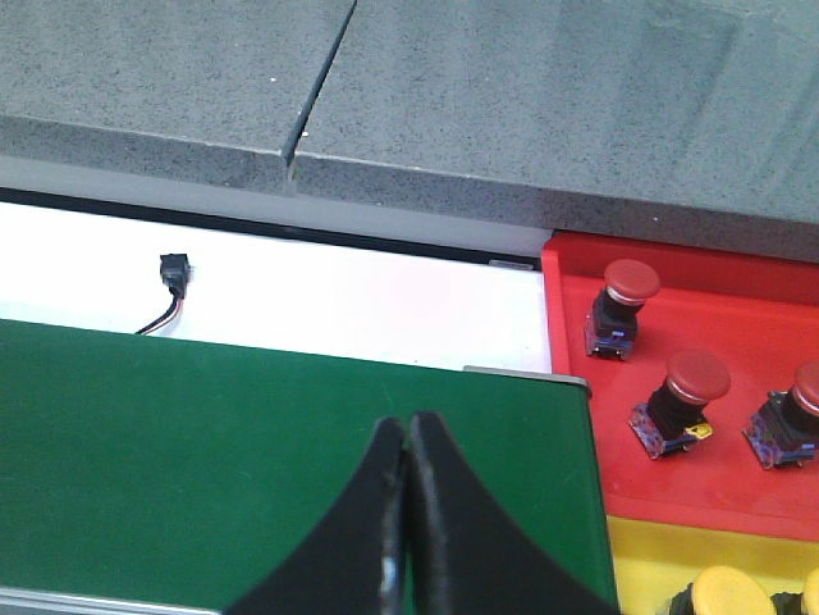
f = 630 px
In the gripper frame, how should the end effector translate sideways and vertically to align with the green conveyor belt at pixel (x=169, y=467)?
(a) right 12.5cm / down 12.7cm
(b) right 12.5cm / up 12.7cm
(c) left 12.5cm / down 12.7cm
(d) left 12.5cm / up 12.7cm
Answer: c
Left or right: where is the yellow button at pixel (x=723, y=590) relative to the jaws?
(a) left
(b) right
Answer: b
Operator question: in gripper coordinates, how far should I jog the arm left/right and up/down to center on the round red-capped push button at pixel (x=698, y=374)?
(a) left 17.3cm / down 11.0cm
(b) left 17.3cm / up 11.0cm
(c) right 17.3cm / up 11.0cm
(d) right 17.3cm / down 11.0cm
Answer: d
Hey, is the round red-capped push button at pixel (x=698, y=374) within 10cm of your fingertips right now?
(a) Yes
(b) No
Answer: b
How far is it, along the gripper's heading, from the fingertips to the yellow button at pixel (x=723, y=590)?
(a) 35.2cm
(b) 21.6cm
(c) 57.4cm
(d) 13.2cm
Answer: d
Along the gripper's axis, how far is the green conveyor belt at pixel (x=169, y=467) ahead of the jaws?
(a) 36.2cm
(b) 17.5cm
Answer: b
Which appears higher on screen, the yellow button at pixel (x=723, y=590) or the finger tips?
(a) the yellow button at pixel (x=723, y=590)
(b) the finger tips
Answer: b
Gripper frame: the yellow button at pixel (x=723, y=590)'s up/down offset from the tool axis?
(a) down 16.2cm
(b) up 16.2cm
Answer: a
